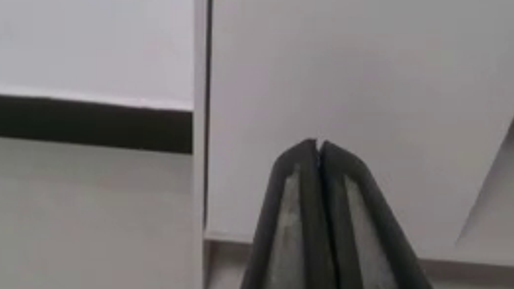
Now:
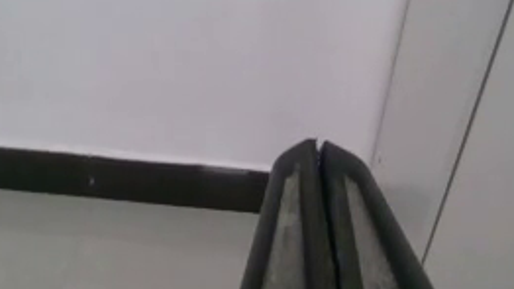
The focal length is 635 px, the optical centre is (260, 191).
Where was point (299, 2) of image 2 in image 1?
out of view
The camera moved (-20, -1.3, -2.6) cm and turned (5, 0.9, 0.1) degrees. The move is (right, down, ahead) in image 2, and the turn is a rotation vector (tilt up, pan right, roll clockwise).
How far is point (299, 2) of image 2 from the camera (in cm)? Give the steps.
Same point in image 1: out of view, so can't triangulate
Estimated depth ~ 64.2 cm
